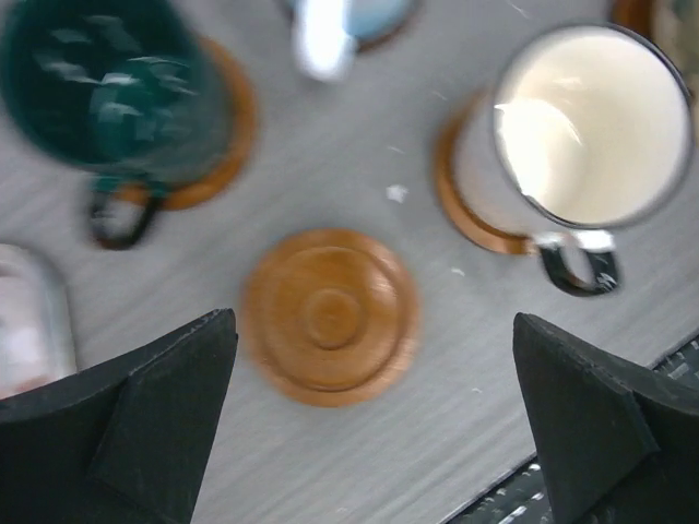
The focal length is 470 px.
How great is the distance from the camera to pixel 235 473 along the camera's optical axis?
29.9 centimetres

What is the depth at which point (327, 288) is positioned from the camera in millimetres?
289

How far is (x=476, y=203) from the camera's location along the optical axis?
0.871 ft

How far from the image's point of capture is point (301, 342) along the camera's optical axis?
11.35 inches

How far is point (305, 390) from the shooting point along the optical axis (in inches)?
11.36

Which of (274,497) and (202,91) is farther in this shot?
(274,497)

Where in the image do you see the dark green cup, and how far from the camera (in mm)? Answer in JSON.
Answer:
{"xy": [116, 93], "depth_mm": 256}

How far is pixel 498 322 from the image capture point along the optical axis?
0.977 ft

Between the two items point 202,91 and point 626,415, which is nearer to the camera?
point 626,415

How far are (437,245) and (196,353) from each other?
20.3 cm

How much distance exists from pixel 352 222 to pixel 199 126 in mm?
106

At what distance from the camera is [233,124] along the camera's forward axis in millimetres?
276

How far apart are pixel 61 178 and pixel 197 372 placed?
235 mm

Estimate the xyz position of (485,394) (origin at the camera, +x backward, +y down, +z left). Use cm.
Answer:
(-29.8, 8.6, -8.8)

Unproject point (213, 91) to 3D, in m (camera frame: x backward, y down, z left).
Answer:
(-0.233, -0.083, 0.065)

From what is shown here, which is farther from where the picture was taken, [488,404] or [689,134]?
[488,404]

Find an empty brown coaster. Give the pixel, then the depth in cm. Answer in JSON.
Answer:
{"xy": [331, 317], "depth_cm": 29.0}

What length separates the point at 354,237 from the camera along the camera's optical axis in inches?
11.26

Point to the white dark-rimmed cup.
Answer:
(590,124)

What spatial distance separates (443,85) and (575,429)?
0.811ft
